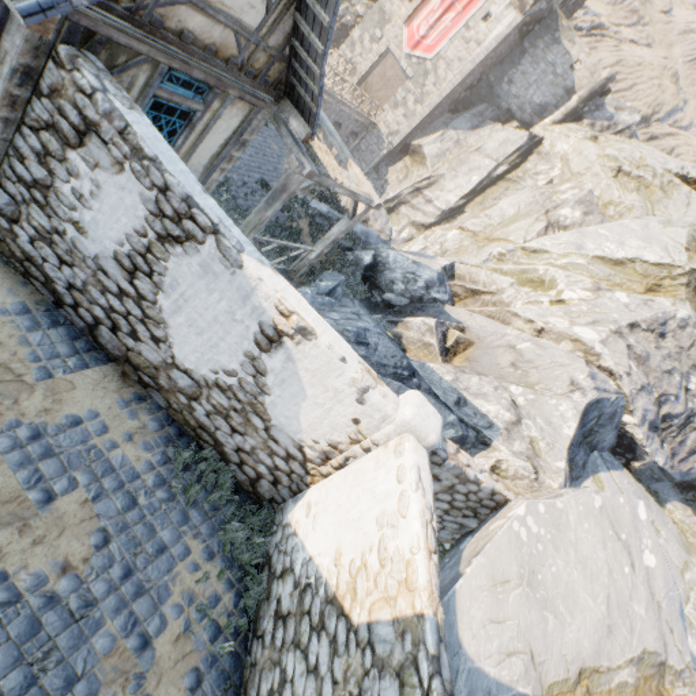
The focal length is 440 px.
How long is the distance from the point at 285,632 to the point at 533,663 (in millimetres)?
3069

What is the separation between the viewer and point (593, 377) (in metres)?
10.9

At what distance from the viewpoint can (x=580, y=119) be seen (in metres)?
32.8

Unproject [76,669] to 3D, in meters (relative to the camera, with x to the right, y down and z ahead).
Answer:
(-2.76, 3.29, 4.39)

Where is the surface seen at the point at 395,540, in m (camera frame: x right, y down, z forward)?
(0.55, 2.21, 4.88)

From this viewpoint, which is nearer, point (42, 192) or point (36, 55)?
point (36, 55)

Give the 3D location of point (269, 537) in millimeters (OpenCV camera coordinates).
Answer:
(-1190, 2885, 6520)

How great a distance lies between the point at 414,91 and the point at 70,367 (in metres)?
35.9

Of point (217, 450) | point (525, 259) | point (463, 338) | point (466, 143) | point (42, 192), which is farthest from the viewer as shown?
point (466, 143)

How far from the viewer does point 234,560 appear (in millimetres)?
6263

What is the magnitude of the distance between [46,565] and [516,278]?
650 inches

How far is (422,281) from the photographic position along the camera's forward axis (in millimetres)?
14954

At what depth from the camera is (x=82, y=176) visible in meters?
5.52

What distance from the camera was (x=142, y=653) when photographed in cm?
485

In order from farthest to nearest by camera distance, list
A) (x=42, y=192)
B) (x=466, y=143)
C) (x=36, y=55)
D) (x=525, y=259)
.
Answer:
(x=466, y=143) > (x=525, y=259) > (x=42, y=192) > (x=36, y=55)

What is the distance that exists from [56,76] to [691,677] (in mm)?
11758

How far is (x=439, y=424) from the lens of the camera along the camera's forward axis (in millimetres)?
6010

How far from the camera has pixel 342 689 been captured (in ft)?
14.1

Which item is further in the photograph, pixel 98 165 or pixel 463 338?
pixel 463 338

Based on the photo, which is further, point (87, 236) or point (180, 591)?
point (87, 236)

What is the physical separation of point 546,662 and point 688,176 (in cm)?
3597

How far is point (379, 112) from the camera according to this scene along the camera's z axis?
119 ft

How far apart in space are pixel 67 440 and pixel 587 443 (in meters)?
12.0
